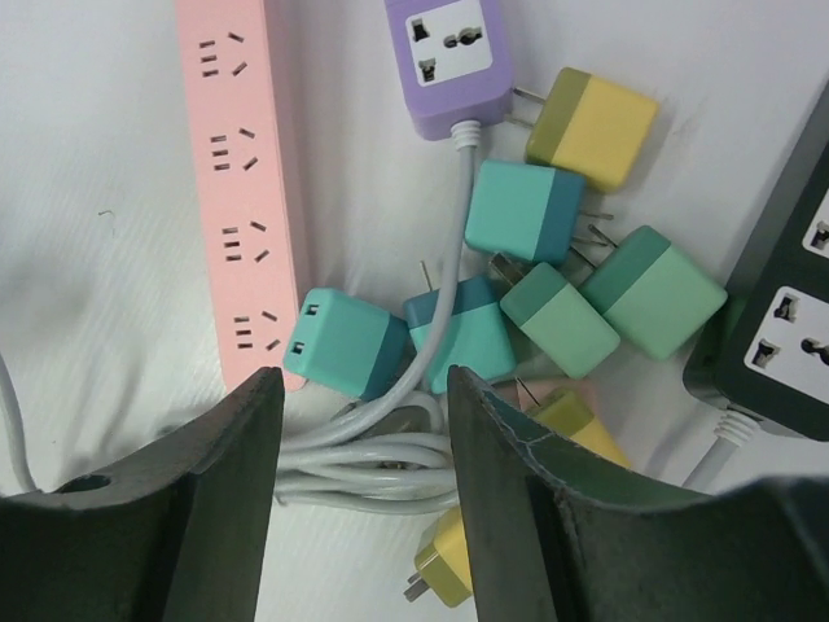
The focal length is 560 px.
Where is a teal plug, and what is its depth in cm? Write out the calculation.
Pixel: (346, 346)
Endpoints: (296, 324), (399, 366)
Span in the image = √((399 − 296)² + (366 − 324)²) = 111 px
Physical span ≈ 5.0 cm
Depth = focal length × physical span / span in the image = 560 × 5.0 / 111 = 25.2 cm
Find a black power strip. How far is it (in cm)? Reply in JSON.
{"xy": [789, 355], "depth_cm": 20.4}
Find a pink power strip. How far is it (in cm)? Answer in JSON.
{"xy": [232, 58], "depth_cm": 25.0}
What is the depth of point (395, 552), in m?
0.278
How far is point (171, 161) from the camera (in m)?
0.312
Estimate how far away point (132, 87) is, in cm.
31.9
